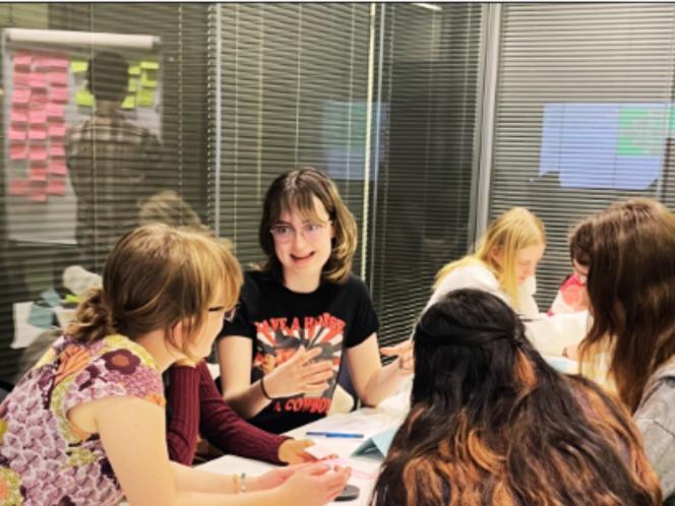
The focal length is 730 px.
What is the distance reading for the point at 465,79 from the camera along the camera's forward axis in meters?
4.64

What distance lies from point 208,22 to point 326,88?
89cm

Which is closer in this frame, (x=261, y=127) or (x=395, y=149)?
(x=261, y=127)

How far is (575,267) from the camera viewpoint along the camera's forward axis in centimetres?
177

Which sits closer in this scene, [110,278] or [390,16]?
[110,278]

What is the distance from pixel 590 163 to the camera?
15.0 feet

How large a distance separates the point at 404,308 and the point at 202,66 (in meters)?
2.07

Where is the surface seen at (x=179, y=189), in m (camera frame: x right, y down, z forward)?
(-0.66, -0.26, 3.03)

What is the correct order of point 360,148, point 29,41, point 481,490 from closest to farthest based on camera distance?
1. point 481,490
2. point 29,41
3. point 360,148

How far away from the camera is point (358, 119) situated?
411 centimetres

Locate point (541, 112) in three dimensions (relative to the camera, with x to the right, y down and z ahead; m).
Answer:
(1.31, -0.90, 4.66)

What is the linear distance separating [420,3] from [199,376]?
312 cm

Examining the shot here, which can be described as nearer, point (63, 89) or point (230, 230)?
point (63, 89)

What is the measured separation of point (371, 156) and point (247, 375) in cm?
232

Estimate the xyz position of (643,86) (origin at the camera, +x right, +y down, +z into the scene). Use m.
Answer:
(1.86, -1.01, 4.41)

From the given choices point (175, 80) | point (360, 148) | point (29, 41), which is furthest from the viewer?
point (360, 148)

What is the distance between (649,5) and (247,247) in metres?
2.89

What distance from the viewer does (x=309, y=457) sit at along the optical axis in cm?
182

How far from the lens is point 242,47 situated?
329cm

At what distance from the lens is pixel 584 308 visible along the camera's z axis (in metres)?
3.52

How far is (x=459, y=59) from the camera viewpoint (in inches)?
181

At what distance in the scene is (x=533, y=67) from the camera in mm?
4645

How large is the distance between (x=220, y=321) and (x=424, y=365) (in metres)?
0.66
